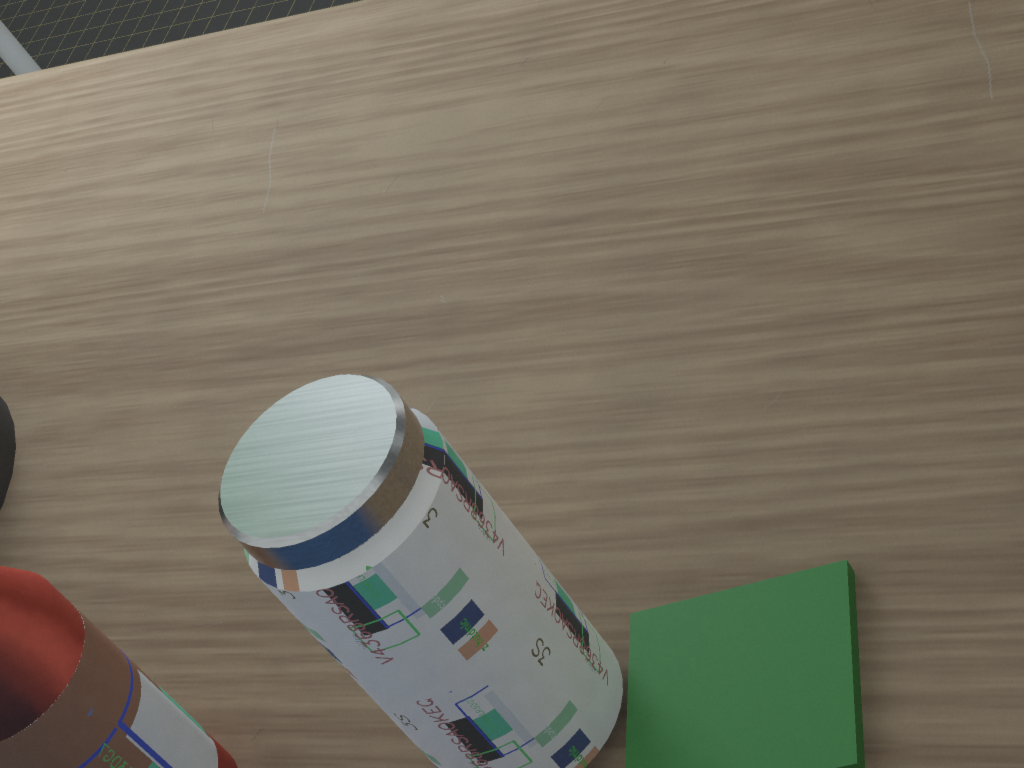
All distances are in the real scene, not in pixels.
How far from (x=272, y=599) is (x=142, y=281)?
0.241 meters

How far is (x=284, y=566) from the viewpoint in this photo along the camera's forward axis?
0.611 meters

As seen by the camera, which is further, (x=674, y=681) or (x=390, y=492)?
(x=674, y=681)

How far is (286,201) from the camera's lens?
98.9 centimetres

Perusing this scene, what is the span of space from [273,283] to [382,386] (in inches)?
13.26

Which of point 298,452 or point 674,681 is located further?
point 674,681

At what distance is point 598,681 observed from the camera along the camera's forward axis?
0.683 meters

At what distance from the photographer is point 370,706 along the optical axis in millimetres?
755

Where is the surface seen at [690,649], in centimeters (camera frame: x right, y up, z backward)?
(5.8, -8.6, -69.4)

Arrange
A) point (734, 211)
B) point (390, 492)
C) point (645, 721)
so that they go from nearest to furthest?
point (390, 492) < point (645, 721) < point (734, 211)

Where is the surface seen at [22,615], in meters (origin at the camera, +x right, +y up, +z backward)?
(-0.156, -0.074, -0.681)

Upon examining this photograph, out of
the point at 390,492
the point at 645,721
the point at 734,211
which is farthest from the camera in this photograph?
the point at 734,211

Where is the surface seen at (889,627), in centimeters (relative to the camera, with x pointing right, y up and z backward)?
(11.8, -7.6, -67.1)

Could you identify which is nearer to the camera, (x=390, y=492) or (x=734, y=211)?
(x=390, y=492)

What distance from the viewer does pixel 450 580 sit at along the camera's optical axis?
0.623 m

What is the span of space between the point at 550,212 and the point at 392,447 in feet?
0.991

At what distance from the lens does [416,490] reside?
0.613 metres

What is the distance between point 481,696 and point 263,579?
0.078 meters

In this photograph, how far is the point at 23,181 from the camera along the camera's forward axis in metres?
1.118

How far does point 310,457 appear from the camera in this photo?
2.030 feet

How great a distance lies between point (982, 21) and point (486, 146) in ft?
0.735

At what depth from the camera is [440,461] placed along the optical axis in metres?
0.621

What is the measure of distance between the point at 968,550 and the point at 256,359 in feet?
1.174
